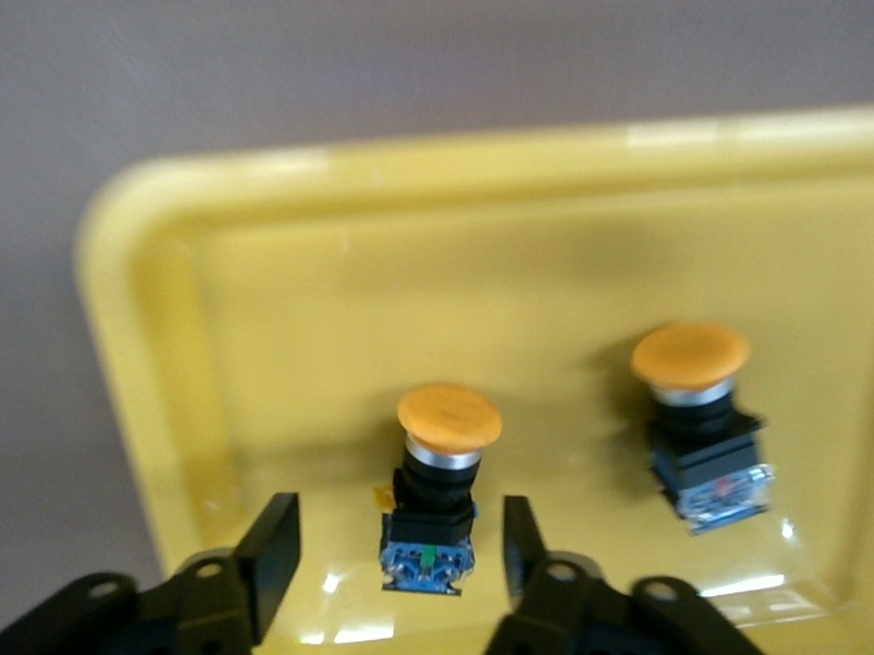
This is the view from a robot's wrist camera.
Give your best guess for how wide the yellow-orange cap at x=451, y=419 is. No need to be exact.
0.04 m.
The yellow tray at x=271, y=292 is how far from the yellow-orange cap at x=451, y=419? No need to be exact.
0.08 m.
